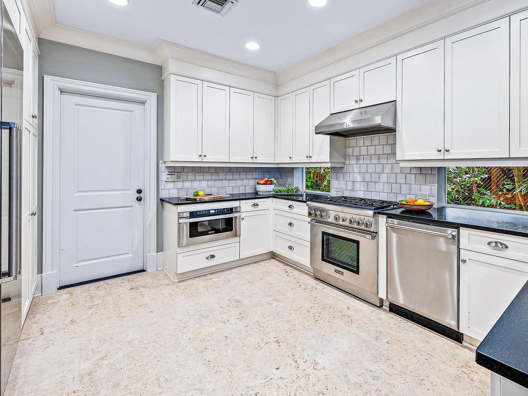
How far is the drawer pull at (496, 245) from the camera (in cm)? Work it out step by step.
Edges: (487, 242), (508, 247)
Actual size: about 14.9 cm
Size in the image = sqrt((508 - 487)^2 + (247 - 242)^2) = 22 px
Focal length: about 260 px
Distance = focal length * actual size / size in the image = 260 * 14.9 / 22 = 176.1 cm
